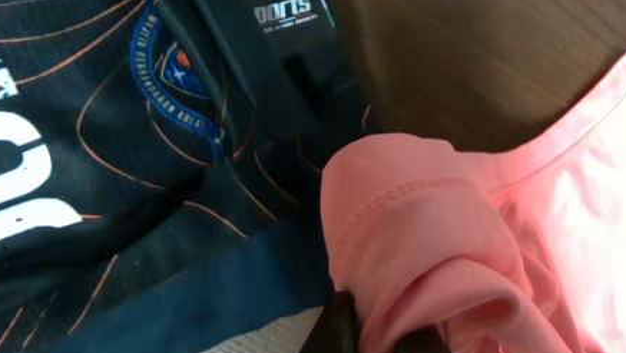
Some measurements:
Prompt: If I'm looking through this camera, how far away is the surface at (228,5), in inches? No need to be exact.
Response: 6 in

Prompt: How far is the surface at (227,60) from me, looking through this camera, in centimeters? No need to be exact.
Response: 14 cm

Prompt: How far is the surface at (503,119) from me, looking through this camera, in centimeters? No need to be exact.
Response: 25 cm

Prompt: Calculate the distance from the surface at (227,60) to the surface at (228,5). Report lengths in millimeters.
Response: 17 mm

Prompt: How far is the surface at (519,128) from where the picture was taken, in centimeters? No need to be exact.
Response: 25 cm

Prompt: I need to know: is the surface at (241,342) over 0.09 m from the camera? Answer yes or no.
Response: Yes

